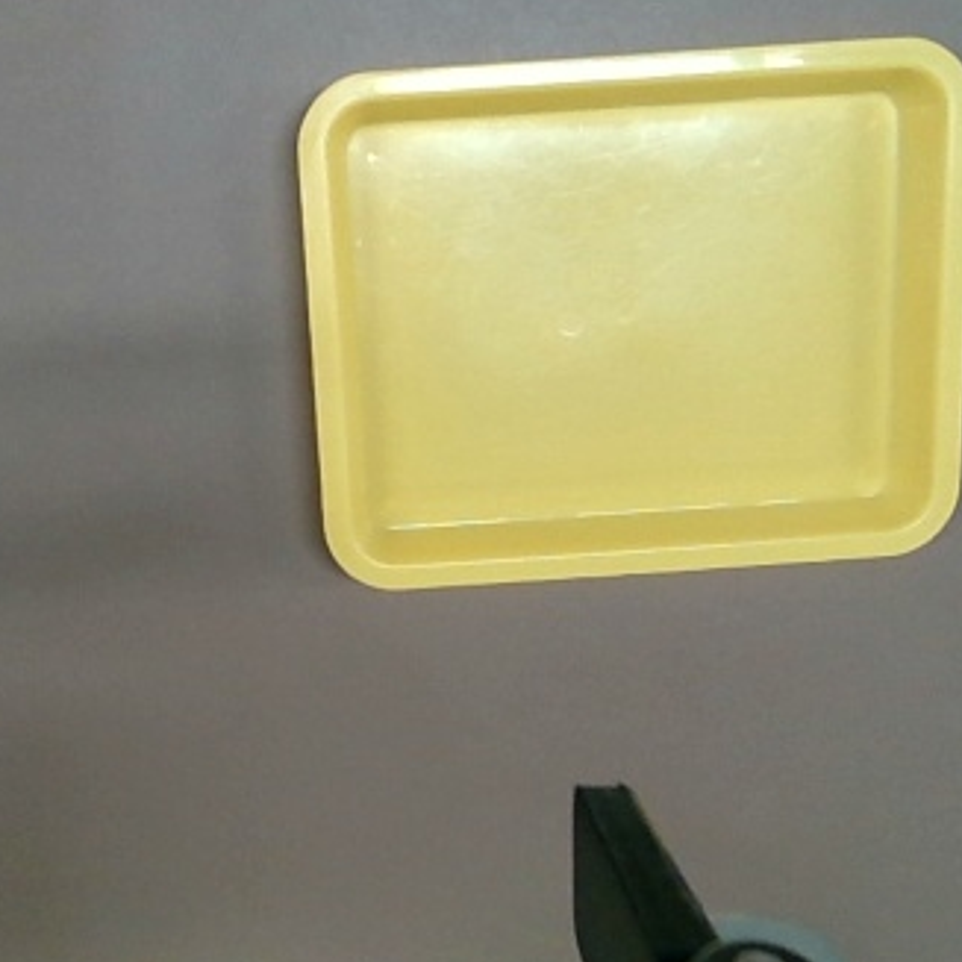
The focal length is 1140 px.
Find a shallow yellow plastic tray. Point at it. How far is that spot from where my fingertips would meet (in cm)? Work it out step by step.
Where the fingertips would meet: pixel (240, 810), depth ~ 16.4 cm
Shallow yellow plastic tray: pixel (639, 304), depth ~ 59.7 cm
Forward = object depth - fingertip depth = 59.7 - 16.4 = 43.3 cm
Right of the fingertips ~ 18.1 cm
Down from the fingertips ~ -10.8 cm
Distance = sqrt(forward**2 + right**2 + down**2) = sqrt(43.3**2 + 18.1**2 + (-10.8)**2) = 48.2 cm
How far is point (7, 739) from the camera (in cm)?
64.5
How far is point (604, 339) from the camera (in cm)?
60.1
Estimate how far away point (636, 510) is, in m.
0.619
